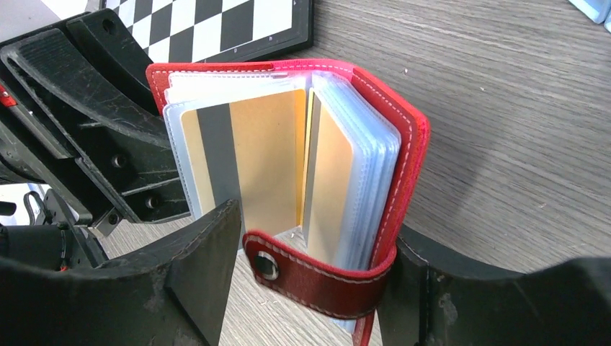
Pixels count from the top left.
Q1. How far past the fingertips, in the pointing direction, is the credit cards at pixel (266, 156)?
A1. 1.0 centimetres

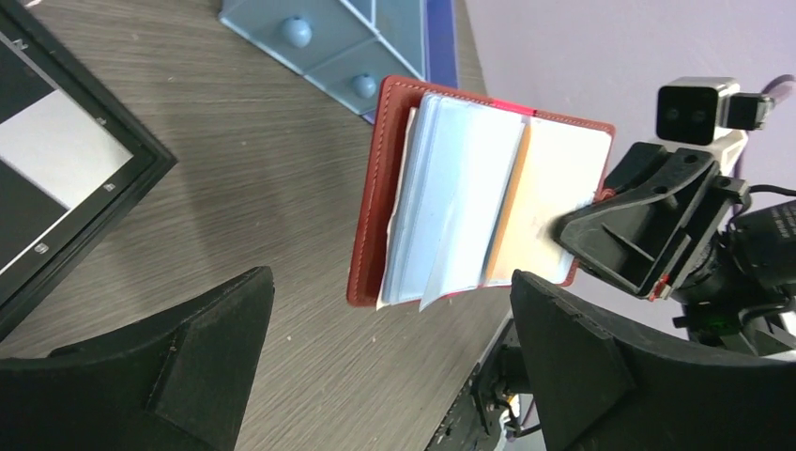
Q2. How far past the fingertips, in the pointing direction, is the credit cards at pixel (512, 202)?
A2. 6.2 centimetres

